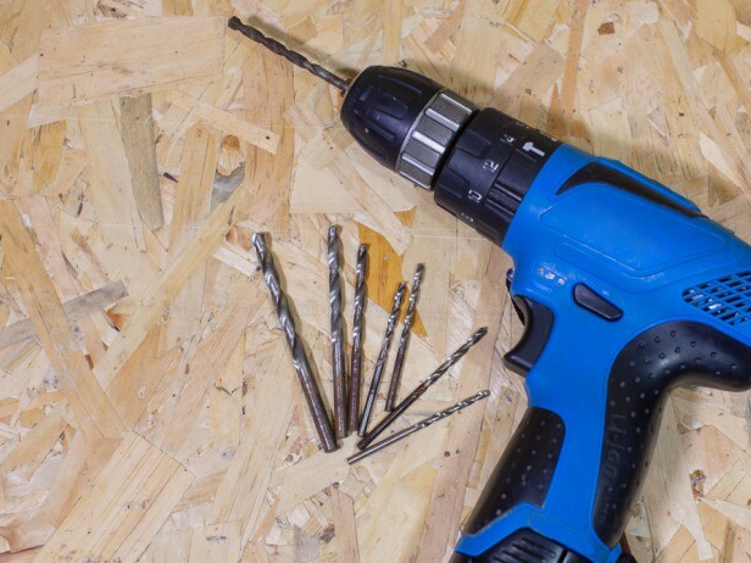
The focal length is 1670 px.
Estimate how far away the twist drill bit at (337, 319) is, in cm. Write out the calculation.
Edges: (333, 225), (341, 438)
True span ~ 8.5 cm
Apparent span = sqrt((341 - 333)**2 + (438 - 225)**2) = 213 px
Depth = focal length * true span / apparent span = 1670 * 8.5 / 213 = 66.6 cm
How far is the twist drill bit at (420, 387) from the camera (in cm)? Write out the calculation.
Edges: (358, 448), (487, 326)
True span ~ 7.1 cm
Apparent span = sqrt((487 - 358)**2 + (448 - 326)**2) = 178 px
Depth = focal length * true span / apparent span = 1670 * 7.1 / 178 = 66.6 cm
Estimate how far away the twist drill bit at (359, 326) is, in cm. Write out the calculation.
Edges: (363, 243), (353, 432)
True span ~ 7.6 cm
Apparent span = sqrt((363 - 353)**2 + (432 - 243)**2) = 189 px
Depth = focal length * true span / apparent span = 1670 * 7.6 / 189 = 67.2 cm
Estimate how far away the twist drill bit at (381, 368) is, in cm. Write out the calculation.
Edges: (403, 282), (360, 436)
True span ~ 6.4 cm
Apparent span = sqrt((403 - 360)**2 + (436 - 282)**2) = 160 px
Depth = focal length * true span / apparent span = 1670 * 6.4 / 160 = 66.8 cm
